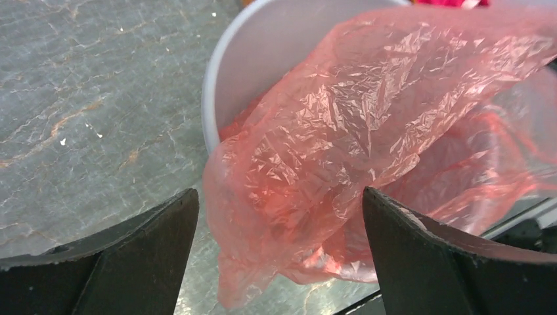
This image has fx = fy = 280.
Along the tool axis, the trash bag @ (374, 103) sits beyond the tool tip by 4.4 cm.
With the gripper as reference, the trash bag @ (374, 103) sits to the right.
